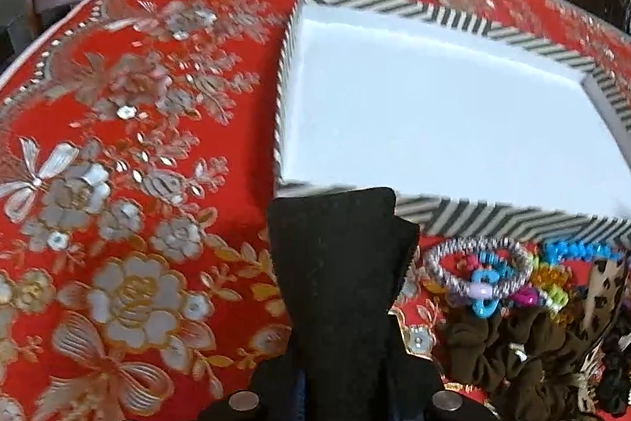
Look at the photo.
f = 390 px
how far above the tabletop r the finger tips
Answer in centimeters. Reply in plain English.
The tips are 4.5 cm up.
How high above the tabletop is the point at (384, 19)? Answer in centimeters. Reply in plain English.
It's 1.6 cm up.
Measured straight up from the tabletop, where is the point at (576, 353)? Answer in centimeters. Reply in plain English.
It's 2.3 cm up.
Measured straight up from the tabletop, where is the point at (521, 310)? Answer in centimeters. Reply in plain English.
Its height is 2.6 cm.
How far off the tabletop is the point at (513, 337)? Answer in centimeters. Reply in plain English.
It's 2.5 cm up.
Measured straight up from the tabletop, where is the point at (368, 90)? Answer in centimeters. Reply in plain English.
Its height is 0.0 cm.
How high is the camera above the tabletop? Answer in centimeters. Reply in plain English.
The camera is at 17.2 cm.
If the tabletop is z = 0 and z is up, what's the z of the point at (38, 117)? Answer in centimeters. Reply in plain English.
It's 0.0 cm up.
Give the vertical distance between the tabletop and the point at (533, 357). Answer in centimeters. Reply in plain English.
It's 2.2 cm up.
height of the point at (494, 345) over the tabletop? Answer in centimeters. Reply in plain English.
It's 1.6 cm up.
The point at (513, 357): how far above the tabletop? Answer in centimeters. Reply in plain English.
Its height is 2.1 cm.
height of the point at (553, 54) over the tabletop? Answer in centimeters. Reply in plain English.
It's 2.4 cm up.
